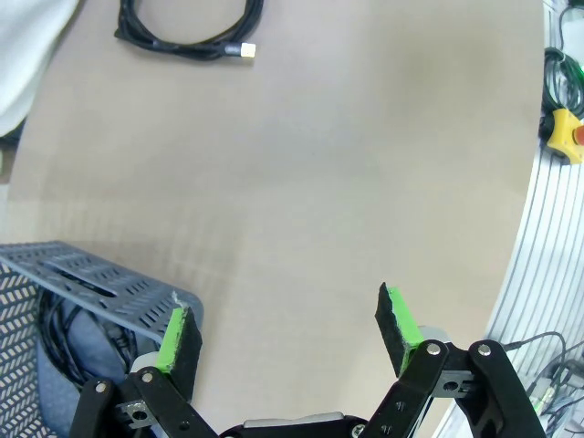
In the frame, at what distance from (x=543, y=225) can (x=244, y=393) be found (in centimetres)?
55.4

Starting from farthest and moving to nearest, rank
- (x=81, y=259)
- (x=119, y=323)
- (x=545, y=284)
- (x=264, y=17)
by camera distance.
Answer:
1. (x=545, y=284)
2. (x=264, y=17)
3. (x=81, y=259)
4. (x=119, y=323)

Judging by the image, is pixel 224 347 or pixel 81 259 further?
pixel 224 347

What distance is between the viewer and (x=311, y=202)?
0.313m

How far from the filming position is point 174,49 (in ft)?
0.932

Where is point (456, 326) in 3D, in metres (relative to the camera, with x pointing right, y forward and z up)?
(0.183, 0.327, -0.115)

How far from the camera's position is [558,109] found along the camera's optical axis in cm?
42.0

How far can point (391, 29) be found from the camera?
0.305 m

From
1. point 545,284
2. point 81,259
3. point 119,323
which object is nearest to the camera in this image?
point 119,323

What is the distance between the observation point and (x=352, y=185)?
31.3cm

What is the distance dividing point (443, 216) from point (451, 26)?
8.89 inches

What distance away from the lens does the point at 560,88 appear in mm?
449

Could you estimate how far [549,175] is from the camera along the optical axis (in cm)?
46.9

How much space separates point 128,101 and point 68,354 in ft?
0.947

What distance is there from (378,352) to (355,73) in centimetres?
29.0

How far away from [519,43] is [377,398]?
1.558 feet

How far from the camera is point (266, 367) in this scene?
321 millimetres

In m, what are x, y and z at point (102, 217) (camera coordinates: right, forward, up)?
(-0.198, 0.306, 0.006)

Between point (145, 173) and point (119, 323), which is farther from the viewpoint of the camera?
point (145, 173)

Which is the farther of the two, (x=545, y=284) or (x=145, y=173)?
(x=545, y=284)

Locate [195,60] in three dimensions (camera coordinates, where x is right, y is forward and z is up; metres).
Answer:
(-0.099, 0.299, 0.166)

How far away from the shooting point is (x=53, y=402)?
31.1cm

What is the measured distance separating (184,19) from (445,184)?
32.8 cm
